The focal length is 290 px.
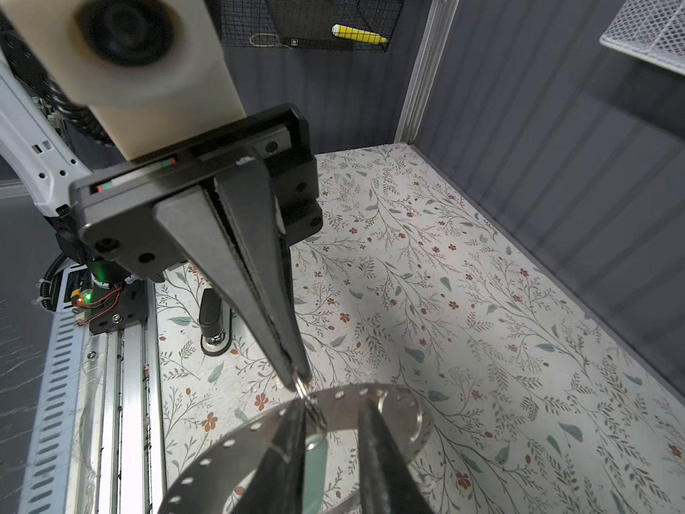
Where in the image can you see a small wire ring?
(312, 408)

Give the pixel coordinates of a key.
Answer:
(316, 449)

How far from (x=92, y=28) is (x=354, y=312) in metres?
0.45

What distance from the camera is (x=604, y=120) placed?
0.50 meters

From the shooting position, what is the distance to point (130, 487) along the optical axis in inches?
12.17

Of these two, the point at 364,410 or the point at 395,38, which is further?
the point at 395,38

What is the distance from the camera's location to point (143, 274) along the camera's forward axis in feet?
0.46

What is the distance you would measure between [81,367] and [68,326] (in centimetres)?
7.3

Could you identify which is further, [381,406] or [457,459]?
[457,459]

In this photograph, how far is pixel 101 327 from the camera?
1.317ft

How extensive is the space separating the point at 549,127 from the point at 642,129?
141 mm

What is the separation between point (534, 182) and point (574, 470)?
0.48 m

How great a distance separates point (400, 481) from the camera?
6.3cm

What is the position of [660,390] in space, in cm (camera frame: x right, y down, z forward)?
(50.0, 19.7, 47.5)

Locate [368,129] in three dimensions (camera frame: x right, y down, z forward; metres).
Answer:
(0.076, -0.358, 0.861)

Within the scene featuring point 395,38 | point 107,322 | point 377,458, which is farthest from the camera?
point 395,38

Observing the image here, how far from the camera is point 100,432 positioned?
1.095 feet

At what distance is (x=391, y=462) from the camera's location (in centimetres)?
6.8

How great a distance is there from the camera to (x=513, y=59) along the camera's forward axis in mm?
602
